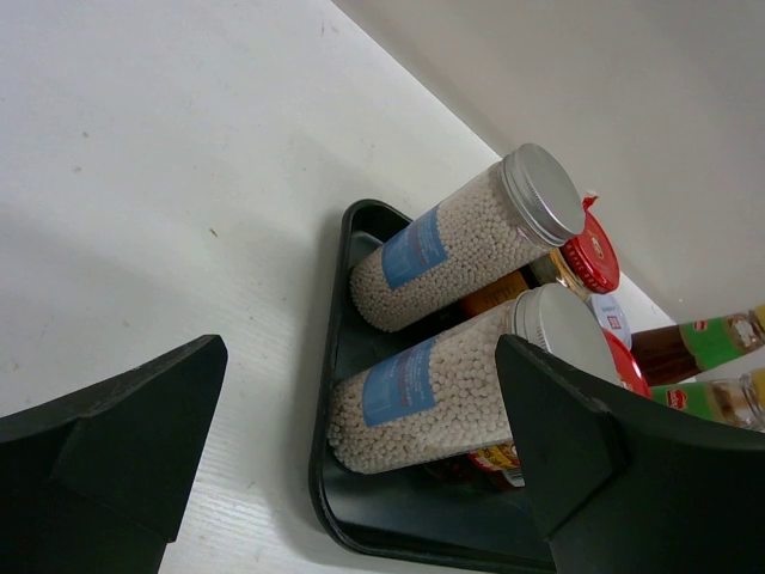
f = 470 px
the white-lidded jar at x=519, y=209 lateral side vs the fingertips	right
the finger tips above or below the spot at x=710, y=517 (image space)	above
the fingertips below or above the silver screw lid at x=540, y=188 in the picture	below
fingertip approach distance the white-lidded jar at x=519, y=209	10.1 cm
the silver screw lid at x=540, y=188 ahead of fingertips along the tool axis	10.9 cm
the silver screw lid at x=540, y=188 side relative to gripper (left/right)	right
